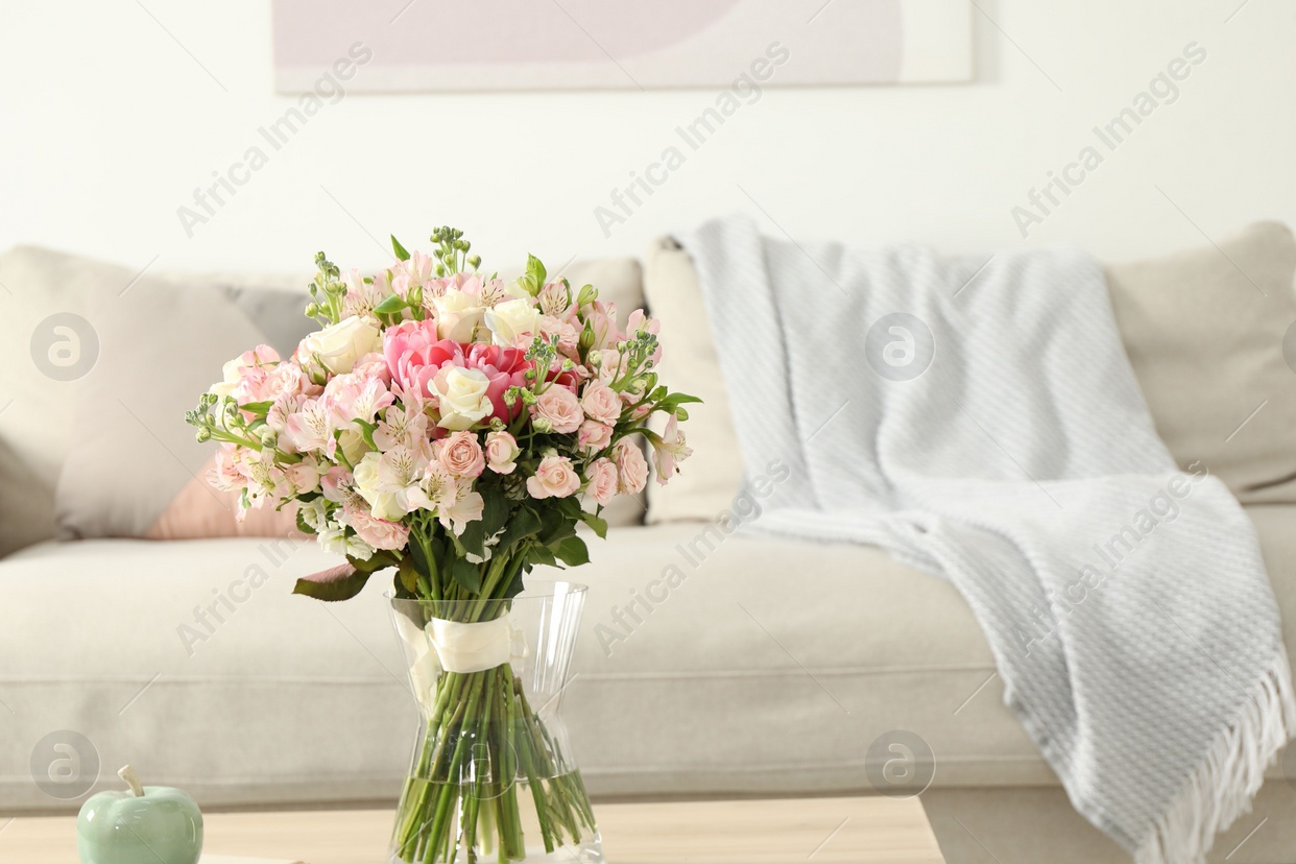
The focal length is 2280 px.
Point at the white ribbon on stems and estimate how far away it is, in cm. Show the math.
Pixel: (455, 650)
Edge pixels: (410, 658), (522, 634)
Span in pixels = sqrt((522 - 410)**2 + (658 - 634)**2) = 115 px
Actual span ~ 9.1 cm
Depth = focal length * actual span / span in pixels = 2280 * 9.1 / 115 = 180.4 cm
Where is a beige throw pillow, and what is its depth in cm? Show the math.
Pixel: (1161, 334)
Edge pixels: (666, 379), (1281, 359)
Span in pixels = sqrt((1281 - 666)**2 + (379 - 359)**2) = 615 px
Actual span ~ 86.9 cm
Depth = focal length * actual span / span in pixels = 2280 * 86.9 / 615 = 322.2 cm
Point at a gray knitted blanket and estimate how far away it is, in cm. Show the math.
Pixel: (1023, 509)
Edge pixels: (738, 219), (1258, 785)
Span in pixels = sqrt((1258 - 738)**2 + (785 - 219)**2) = 769 px
Actual span ~ 96.4 cm
Depth = focal length * actual span / span in pixels = 2280 * 96.4 / 769 = 285.8 cm
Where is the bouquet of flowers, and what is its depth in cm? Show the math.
Pixel: (454, 493)
Edge pixels: (433, 233), (499, 863)
Span in pixels = sqrt((499 - 433)**2 + (863 - 233)**2) = 633 px
Actual span ~ 49.4 cm
Depth = focal length * actual span / span in pixels = 2280 * 49.4 / 633 = 177.9 cm
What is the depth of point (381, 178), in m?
3.591
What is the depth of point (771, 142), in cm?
356.8
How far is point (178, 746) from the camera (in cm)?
248.6
